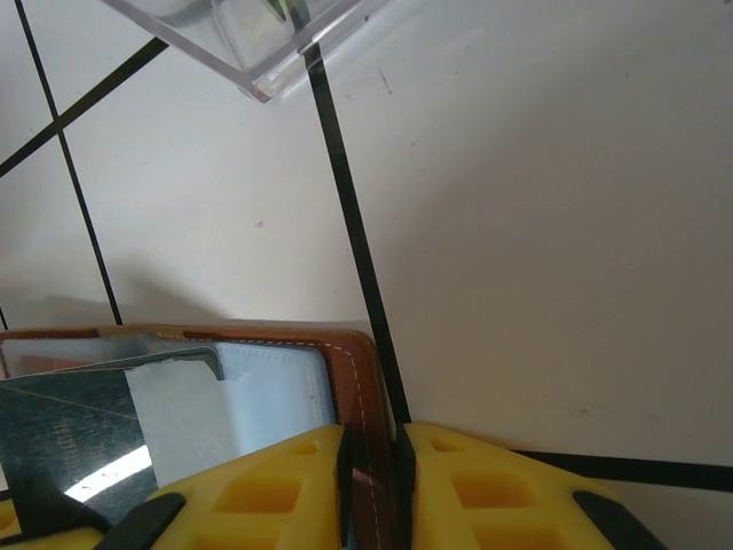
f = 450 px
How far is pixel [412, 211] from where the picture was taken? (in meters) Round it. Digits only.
0.08

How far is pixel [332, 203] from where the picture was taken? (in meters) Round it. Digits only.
0.09

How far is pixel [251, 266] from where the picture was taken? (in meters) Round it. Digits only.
0.11

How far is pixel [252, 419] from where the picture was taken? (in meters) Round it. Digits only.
0.11

